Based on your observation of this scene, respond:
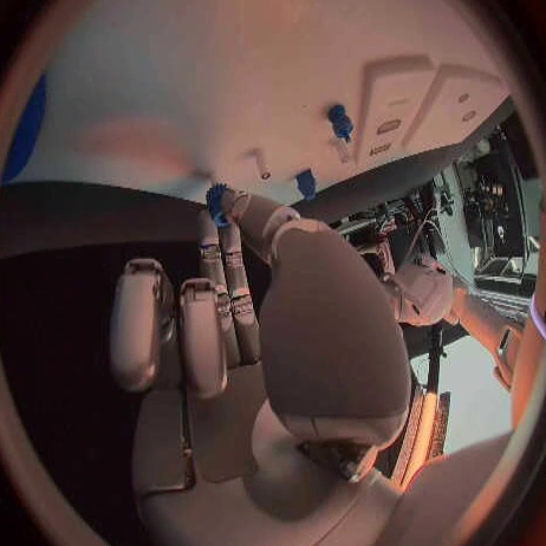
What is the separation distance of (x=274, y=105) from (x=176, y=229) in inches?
7.19

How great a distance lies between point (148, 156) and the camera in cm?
6.8

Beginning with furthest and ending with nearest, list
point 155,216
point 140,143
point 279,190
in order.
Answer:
point 279,190 > point 155,216 > point 140,143

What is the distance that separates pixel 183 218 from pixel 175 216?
12 mm

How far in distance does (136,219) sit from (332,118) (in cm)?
19.4

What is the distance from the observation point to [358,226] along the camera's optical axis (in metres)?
1.362

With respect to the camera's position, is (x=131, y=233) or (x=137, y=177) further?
(x=131, y=233)

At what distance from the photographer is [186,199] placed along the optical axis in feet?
0.428

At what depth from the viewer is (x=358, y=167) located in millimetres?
179

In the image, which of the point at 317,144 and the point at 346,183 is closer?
the point at 317,144

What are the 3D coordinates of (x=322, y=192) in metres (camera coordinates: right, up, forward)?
(0.082, 0.107, 0.244)

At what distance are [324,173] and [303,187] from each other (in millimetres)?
41

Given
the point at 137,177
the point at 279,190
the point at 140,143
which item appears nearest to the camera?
the point at 140,143

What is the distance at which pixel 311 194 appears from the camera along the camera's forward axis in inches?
6.56

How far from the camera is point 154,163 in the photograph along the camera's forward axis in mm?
76

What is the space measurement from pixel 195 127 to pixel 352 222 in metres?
1.581

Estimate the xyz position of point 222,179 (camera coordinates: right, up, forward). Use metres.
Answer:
(-0.044, 0.067, 0.127)

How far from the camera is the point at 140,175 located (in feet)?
0.252

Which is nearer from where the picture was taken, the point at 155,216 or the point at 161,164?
the point at 161,164

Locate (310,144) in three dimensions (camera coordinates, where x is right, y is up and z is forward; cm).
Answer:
(3.3, 8.9, 12.0)

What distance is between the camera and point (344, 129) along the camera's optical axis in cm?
8.7

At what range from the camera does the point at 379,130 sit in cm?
10.0

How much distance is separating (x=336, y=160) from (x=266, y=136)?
98mm
